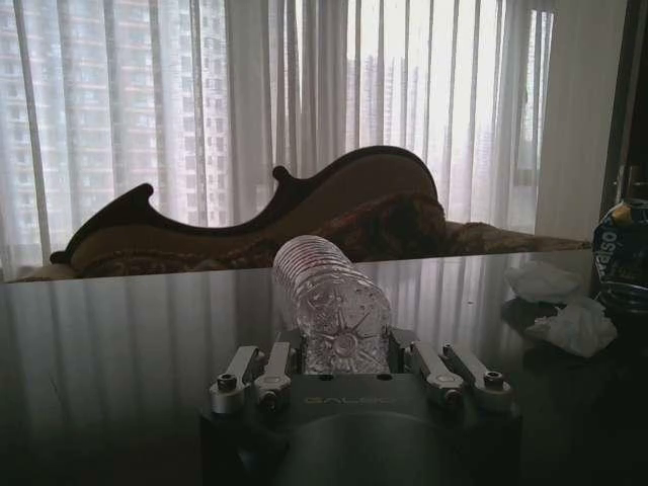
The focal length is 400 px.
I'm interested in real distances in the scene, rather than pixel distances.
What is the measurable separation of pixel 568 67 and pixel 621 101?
0.399 metres

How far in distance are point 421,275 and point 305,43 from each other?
2197mm

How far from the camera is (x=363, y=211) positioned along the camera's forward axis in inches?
65.07

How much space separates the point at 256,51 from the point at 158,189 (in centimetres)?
94.2

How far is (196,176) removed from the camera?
2.206 m

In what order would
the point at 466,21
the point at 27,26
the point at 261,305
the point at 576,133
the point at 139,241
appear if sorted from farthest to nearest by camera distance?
the point at 466,21 > the point at 576,133 > the point at 27,26 > the point at 139,241 > the point at 261,305

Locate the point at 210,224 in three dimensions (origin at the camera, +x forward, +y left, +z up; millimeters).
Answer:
(2270, 660, 125)

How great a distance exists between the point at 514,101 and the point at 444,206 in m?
0.943

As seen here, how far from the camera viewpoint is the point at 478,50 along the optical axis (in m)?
2.677

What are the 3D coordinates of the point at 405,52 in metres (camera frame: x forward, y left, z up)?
(2.521, -0.504, 1.232)

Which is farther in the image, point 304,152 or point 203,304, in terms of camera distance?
point 304,152

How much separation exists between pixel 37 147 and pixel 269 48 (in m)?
1.301

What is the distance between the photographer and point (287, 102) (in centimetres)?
231.5

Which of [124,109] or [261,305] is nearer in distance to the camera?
[261,305]

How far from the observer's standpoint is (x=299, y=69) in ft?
7.609

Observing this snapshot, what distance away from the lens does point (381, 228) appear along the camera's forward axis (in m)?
1.640

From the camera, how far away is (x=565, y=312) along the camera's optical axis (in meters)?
0.279

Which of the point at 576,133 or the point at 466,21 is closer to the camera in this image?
the point at 576,133

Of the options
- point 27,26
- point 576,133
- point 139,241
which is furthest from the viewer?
point 576,133

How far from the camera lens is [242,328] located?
0.315 metres

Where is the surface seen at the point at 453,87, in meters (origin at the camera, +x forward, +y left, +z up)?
(2.656, -0.849, 1.061)

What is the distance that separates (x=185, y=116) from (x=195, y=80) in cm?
20.1

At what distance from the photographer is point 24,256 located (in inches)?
78.49
